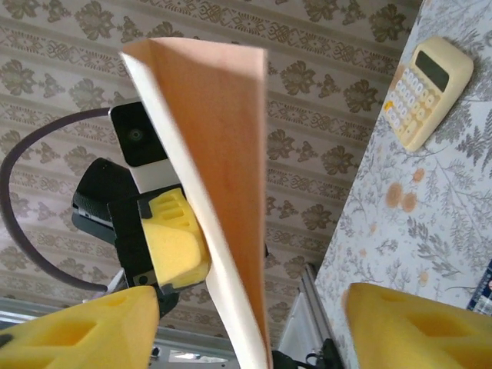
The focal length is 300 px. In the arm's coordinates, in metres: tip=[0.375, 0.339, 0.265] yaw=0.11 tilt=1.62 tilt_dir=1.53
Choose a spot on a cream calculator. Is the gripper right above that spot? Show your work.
Cream calculator: pixel (436, 76)
Going straight down, the gripper lands: right of the image
Offset right in the image ≈ 0.153 m (measured parallel to the ground, though from here the point appears left of the landing spot)
Offset up in the image ≈ 0.324 m
Image right, in the arm's axes = (cos(yaw), sin(yaw)) = (cos(0.11), sin(0.11)) = (0.994, 0.110)
Image up, in the arm's axes = (-sin(yaw), cos(yaw)) = (-0.110, 0.994)
Move = offset right × image right + offset up × image up = 0.153 × (0.994, 0.110) + 0.324 × (-0.110, 0.994) = (0.116, 0.339) m
New position = tip + move = (0.375, 0.339) + (0.116, 0.339) = (0.491, 0.678) m
Distance to move = √(0.116² + 0.339²) = 0.358 m
Lined up (within 0.02 m)? 0.358 ≥ 0.02, so no
